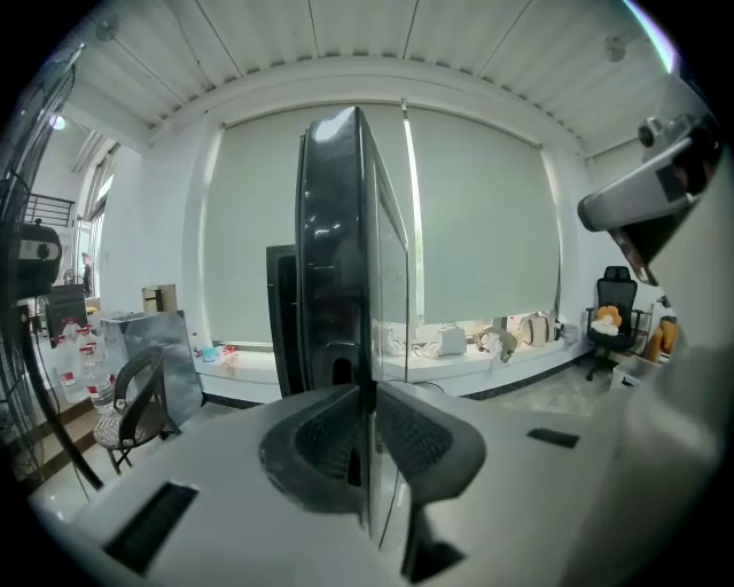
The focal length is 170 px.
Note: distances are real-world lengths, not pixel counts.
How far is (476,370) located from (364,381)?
4.508 feet

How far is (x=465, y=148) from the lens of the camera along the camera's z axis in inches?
44.03

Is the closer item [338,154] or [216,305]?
[338,154]

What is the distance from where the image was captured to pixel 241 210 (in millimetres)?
1137

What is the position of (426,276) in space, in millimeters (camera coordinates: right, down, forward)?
(462, -154, 1222)

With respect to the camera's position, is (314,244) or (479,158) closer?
(314,244)

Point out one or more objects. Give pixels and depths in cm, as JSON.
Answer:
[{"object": "fridge door", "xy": [338, 252], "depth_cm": 10.4}]

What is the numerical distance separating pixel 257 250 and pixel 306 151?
1338 millimetres

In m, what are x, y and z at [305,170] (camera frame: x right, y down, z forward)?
(-0.040, -0.089, 0.102)

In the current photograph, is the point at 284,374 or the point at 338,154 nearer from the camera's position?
the point at 338,154

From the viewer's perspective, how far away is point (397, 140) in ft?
3.642

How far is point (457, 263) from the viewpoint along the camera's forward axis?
1.217 metres

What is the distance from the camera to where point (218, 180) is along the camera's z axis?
3.595 ft

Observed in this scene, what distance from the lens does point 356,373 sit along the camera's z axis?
10.5 cm

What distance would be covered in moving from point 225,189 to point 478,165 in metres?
2.209

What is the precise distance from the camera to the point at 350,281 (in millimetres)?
105

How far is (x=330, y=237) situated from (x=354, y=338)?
0.065 metres

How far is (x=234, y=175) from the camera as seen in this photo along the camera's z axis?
1101 mm
